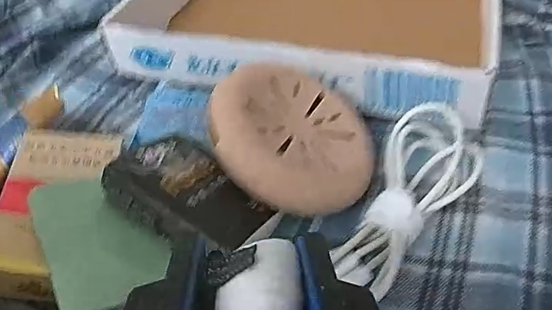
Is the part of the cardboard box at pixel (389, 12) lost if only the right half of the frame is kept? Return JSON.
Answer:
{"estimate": "no"}
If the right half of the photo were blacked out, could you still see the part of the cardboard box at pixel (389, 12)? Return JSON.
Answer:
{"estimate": "no"}
